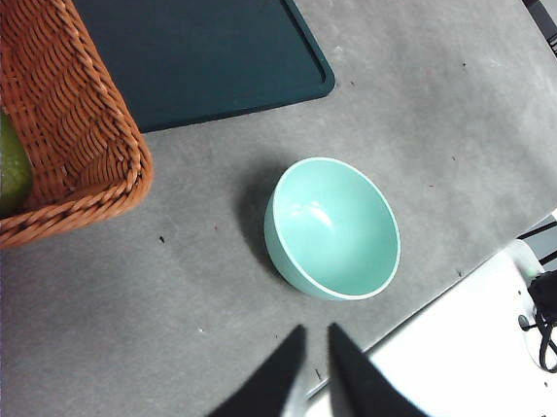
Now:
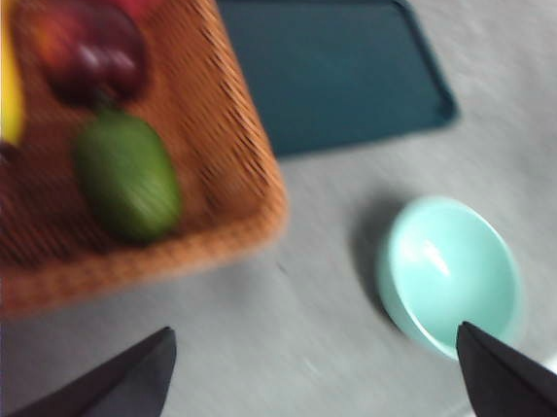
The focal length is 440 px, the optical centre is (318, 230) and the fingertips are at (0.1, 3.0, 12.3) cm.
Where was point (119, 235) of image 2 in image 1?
out of view
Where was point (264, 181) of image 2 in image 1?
[124, 143]
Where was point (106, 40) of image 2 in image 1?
out of view
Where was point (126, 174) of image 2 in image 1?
out of view
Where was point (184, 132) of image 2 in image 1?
[34, 105]
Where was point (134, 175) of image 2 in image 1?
out of view
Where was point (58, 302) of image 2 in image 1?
out of view
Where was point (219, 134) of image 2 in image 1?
[70, 100]
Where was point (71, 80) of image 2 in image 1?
out of view
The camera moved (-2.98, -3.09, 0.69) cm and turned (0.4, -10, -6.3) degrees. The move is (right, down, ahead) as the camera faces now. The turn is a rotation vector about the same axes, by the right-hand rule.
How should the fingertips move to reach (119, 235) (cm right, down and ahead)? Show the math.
Match in image 1: out of view, so can't triangulate
Depth by eye ≈ 25.8 cm
Right of the camera = (x - centre x) · depth / focal length = (119 - 318) · 25.8 / 440 = -11.7 cm
Down from the camera = (y - centre y) · depth / focal length = (235 - 230) · 25.8 / 440 = 0.3 cm
From the fingertips = (right, down, depth) - fingertips = (-11.7, 0.3, 25.8) - (0.1, 3.0, 12.3) = (-11.8, -2.7, 13.5) cm
Between the fingers? no
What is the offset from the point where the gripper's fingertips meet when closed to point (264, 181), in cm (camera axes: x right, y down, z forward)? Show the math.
Match in image 1: (124, 143)
Lens distortion: small
Without the rotation = (124, 143) rotated by (-0.4, 10, 6.3) degrees = (220, 135)
Shift in y = 135 - 181 = -46 px
Pixels from centre = 135 - 230 = -95 px
Depth = (focal length · move down - pixels from centre · move ahead) / shift = (440 · (-3.09) - (-95) · 0.69) / (-46) = (-1359.6 - (-65.55)) / (-46) = -1294.05 / (-46) = 28.1 cm
Right of the camera = (x - centre x) · depth / focal length = (264 - 318) · 28.1 / 440 = -3.4 cm
Down from the camera = (y - centre y) · depth / focal length = (181 - 230) · 28.1 / 440 = -3.1 cm
From the fingertips = (right, down, depth) - fingertips = (-3.4, -3.1, 28.1) - (0.1, 3.0, 12.3) = (-3.5, -6.1, 15.8) cm
Between the fingers? no
